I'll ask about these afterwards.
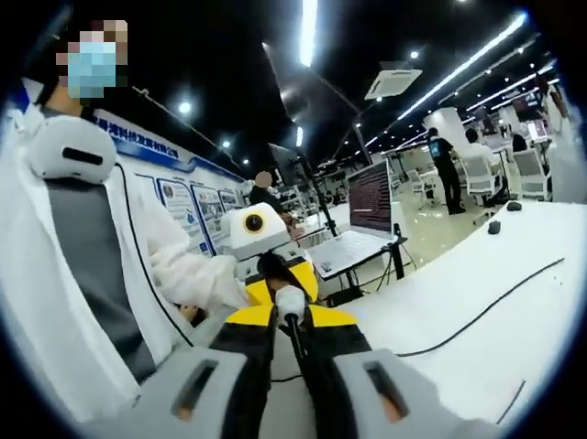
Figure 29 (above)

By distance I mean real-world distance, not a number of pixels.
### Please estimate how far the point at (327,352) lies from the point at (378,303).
525mm

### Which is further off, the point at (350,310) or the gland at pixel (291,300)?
the point at (350,310)

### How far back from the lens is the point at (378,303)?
492mm

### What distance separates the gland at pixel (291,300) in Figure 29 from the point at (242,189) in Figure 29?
4830mm

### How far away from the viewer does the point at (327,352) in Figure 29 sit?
63mm

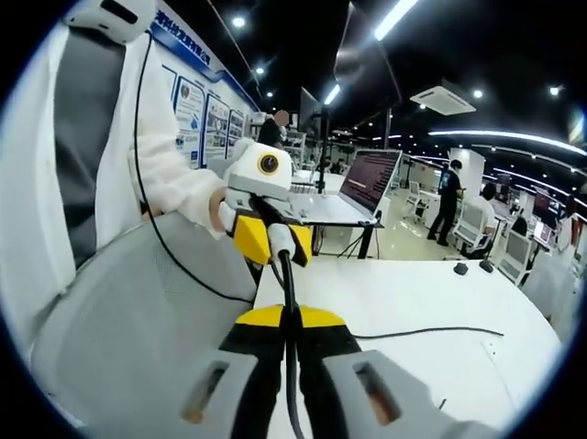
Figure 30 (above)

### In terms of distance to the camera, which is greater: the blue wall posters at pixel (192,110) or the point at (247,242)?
the blue wall posters at pixel (192,110)

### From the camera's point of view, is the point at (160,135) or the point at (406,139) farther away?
the point at (406,139)

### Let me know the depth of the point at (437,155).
4437mm

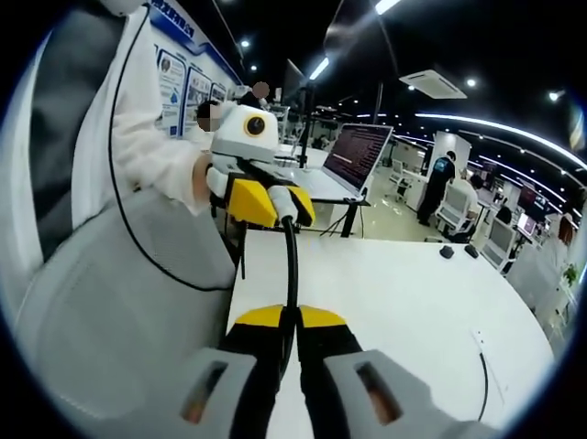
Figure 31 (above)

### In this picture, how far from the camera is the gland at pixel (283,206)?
135mm

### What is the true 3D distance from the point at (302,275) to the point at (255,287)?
117mm

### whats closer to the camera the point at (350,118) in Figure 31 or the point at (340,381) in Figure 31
the point at (340,381) in Figure 31

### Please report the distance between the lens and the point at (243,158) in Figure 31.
209mm

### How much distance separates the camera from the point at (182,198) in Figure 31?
259mm

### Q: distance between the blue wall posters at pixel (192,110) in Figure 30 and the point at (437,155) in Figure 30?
6232mm

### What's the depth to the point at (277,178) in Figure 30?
240mm

